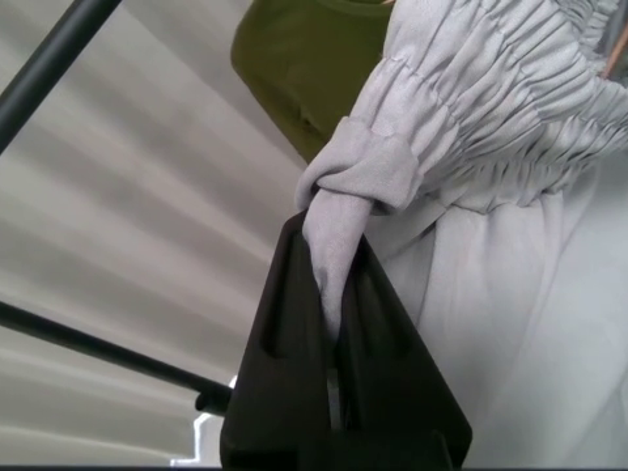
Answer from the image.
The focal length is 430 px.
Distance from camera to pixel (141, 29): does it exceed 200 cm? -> No.
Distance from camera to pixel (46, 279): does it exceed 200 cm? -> No.
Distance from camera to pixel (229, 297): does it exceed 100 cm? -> Yes.
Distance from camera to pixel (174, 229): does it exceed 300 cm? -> No.
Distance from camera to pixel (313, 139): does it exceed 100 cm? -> No.
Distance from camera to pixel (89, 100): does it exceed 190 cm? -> No.
